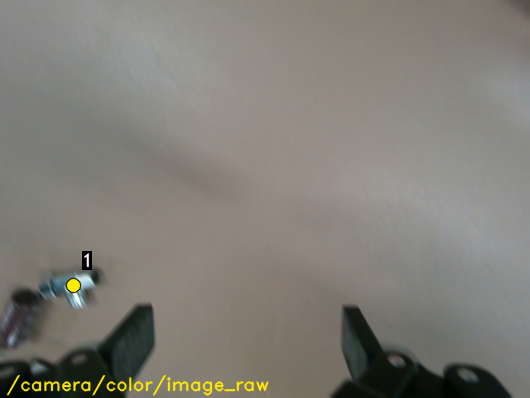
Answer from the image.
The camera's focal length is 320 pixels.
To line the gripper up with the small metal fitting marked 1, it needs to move 8.0 in left.
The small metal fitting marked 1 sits 13.7 in from the camera.
